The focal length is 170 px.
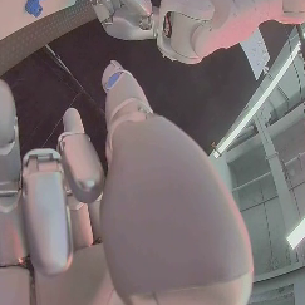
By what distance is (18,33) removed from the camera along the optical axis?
189 mm

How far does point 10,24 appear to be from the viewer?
0.155 metres

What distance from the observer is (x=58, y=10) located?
0.862 ft

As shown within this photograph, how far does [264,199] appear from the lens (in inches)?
100.46

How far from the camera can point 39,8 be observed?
17.2 centimetres

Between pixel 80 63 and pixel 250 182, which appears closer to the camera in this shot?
pixel 80 63

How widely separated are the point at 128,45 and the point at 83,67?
282 millimetres

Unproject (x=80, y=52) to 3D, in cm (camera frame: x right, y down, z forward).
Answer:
(-39.5, -46.0, 83.1)

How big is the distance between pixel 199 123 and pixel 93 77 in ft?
2.426

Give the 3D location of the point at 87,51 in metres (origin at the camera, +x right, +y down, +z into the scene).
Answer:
(-0.359, -0.466, 0.840)

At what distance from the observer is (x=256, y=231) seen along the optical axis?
2.433 metres

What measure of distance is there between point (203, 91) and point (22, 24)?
1.073m

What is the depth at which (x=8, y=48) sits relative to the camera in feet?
0.613

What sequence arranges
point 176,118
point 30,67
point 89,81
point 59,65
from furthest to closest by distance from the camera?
1. point 176,118
2. point 89,81
3. point 59,65
4. point 30,67

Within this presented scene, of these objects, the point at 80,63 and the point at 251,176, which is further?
the point at 251,176

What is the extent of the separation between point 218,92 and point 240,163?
2.245 metres

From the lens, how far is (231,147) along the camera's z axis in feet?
9.620

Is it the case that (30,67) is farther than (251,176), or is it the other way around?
(251,176)

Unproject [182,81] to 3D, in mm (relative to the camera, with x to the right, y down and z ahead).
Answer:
(199, -354, 1038)

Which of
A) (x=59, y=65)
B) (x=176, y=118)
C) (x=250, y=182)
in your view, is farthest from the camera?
(x=250, y=182)

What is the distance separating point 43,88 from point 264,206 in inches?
125.81

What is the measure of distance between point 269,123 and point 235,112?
7.865ft

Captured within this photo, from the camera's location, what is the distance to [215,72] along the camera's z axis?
1056 mm
